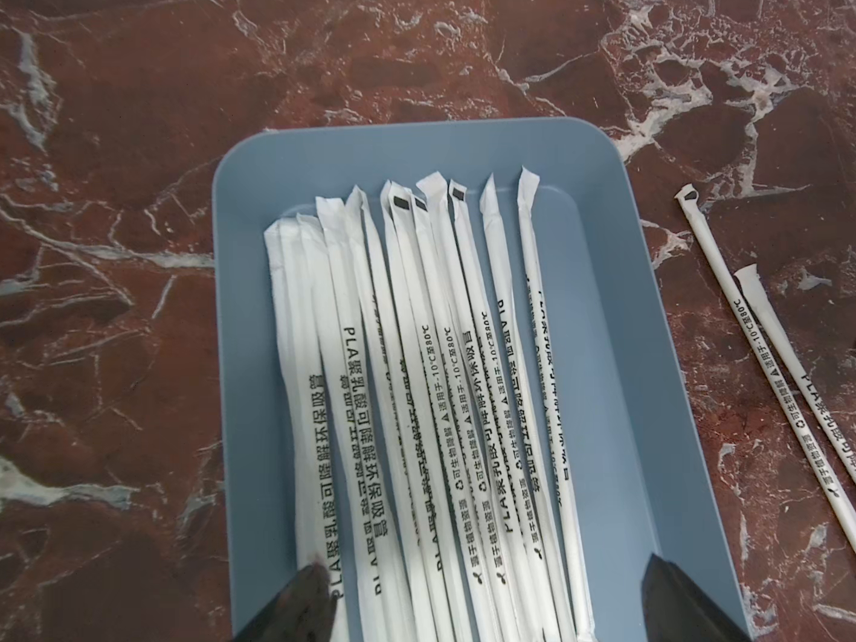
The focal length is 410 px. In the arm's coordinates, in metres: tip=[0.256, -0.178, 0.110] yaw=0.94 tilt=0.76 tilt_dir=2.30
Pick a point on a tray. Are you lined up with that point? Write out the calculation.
Tray: pixel (430, 397)
Spot straight below the gripper: (449, 528)
Error right in the picture: about -0.010 m
Error up in the picture: about 0.054 m
Picture right, in the arm's axes = (cos(yaw), sin(yaw)) = (cos(0.94), sin(0.94)) = (0.590, 0.808)
Picture up, in the arm's axes = (-sin(yaw), cos(yaw)) = (-0.808, 0.590)
Move = error right * picture right + error up * picture up = -0.010 * (0.590, 0.808) + 0.054 * (-0.808, 0.590) = (-0.050, 0.024) m
Target = tip + move = (0.256, -0.178) + (-0.050, 0.024) = (0.206, -0.154) m
Length of the move = sqrt((-0.050)^2 + 0.024^2) = 0.055 m
Lined up (within 0.02 m)? 0.055 >= 0.02, so no
